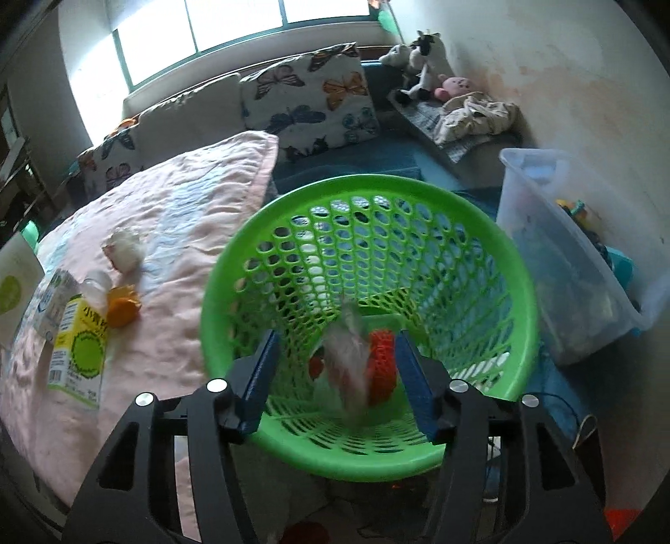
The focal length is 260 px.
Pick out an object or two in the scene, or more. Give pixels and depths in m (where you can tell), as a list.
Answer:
- green mesh basket [423, 209]
- clear plastic bin [565, 250]
- crumpled white wad [124, 248]: 0.217 m
- yellow-labelled bottle [79, 347]
- orange cap [122, 309]: 0.185 m
- blurred pink wrapper [349, 356]: 0.324 m

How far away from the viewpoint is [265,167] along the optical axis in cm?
36.9

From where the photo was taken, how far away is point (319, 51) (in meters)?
0.831

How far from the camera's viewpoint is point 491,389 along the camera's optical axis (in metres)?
0.146

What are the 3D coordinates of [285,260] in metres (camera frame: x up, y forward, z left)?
(0.010, 0.281, 0.057)

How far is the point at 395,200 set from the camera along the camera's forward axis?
0.881ft

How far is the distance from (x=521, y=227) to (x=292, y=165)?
0.872 meters

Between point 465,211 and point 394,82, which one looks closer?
point 465,211

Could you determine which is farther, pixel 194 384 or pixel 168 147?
pixel 168 147

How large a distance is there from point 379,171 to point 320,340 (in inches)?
27.16

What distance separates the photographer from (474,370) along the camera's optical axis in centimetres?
20.5

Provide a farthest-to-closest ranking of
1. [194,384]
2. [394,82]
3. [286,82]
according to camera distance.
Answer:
[394,82], [286,82], [194,384]

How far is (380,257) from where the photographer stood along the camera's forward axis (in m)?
0.337

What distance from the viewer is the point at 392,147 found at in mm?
988

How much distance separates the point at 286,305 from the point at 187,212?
0.188 meters

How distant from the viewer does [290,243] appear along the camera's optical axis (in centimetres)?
27.6

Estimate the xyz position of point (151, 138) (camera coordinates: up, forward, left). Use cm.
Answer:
(64.1, 89.5, 90.6)

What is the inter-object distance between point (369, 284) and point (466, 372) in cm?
19.6
